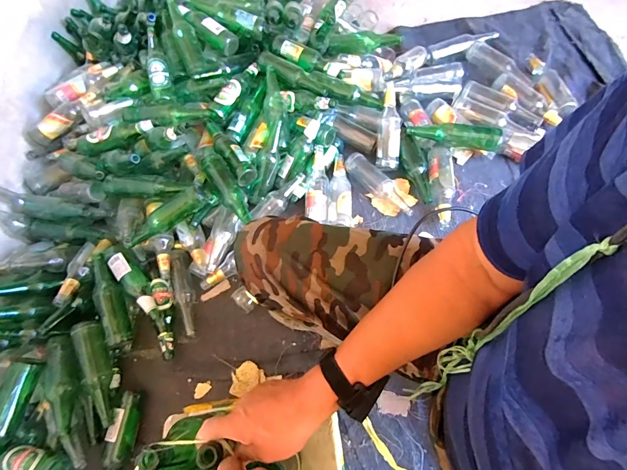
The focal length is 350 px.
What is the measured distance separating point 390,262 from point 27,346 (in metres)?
0.99

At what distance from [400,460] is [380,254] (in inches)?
22.93

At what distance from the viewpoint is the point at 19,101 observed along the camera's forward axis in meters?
1.15

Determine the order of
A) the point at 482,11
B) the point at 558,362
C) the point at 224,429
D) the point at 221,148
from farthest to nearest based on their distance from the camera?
the point at 482,11, the point at 221,148, the point at 224,429, the point at 558,362

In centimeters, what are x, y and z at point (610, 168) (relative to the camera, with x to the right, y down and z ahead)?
(15.2, -3.4, 17.8)

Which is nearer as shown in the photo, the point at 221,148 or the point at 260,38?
the point at 221,148

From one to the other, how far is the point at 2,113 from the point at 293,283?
1230 mm

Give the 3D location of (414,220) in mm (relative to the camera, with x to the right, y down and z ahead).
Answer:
(294, -42, 1013)

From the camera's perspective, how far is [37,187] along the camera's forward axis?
1129 mm

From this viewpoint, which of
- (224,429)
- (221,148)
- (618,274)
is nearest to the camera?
(618,274)

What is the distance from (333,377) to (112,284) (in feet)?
2.67

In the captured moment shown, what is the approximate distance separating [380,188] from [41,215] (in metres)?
1.00

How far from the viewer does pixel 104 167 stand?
40.32 inches

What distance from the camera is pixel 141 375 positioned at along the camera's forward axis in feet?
3.03

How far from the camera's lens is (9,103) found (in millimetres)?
1119

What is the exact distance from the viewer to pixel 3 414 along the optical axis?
842 millimetres

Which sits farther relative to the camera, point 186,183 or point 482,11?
point 482,11

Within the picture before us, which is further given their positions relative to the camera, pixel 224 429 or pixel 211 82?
pixel 211 82

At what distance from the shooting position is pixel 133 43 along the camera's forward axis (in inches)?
46.92

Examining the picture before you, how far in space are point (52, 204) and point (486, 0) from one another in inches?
71.83

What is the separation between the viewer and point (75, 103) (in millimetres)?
1140

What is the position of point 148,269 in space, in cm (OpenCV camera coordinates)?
(-49.9, 10.3, 104.9)

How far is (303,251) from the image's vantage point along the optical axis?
1.449ft
